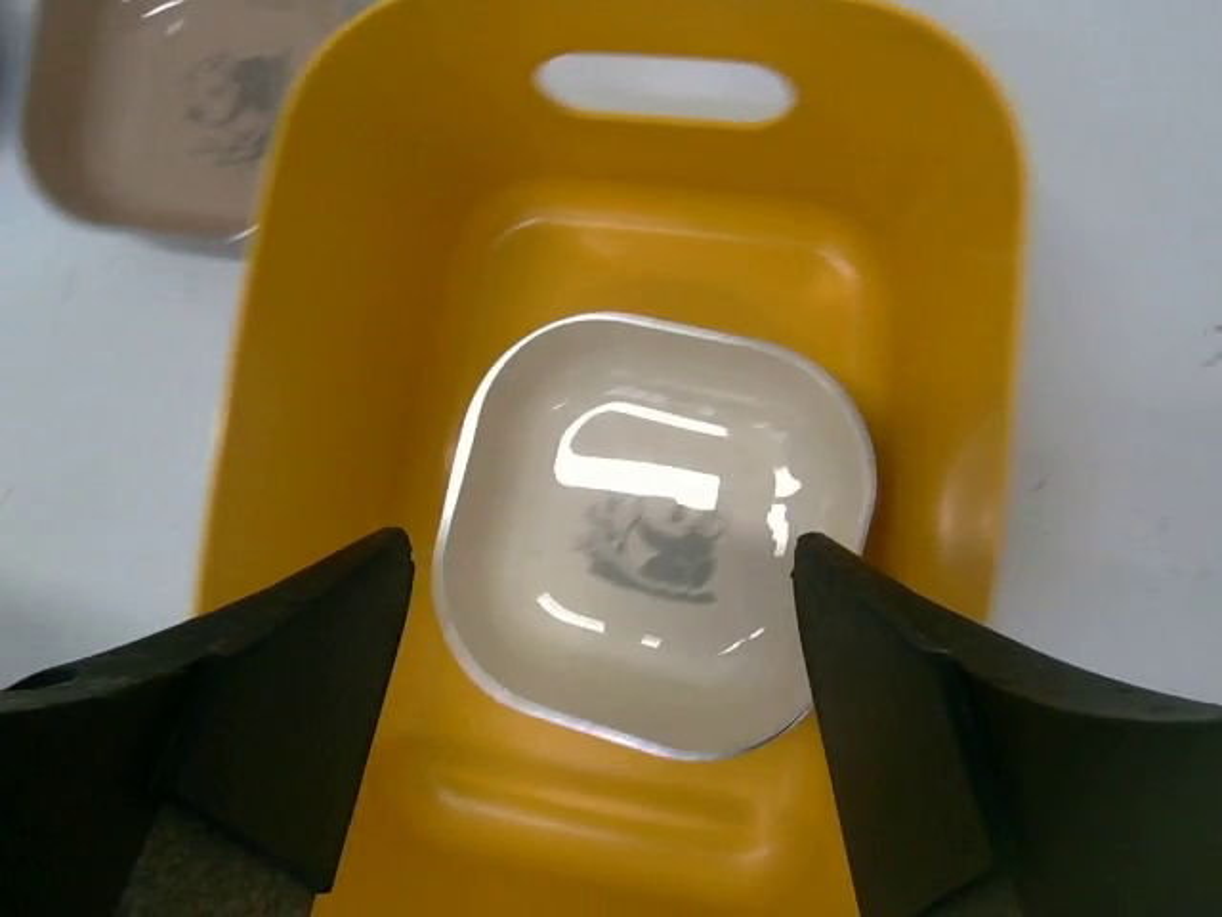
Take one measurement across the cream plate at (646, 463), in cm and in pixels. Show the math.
True size ≈ 14.4 cm
Edges: (588, 733), (709, 330)
Size in pixels = √((709 - 588)² + (733 - 330)²) = 421 px
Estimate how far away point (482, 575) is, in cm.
27.9
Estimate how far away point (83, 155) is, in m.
0.339
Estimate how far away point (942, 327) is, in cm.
23.1
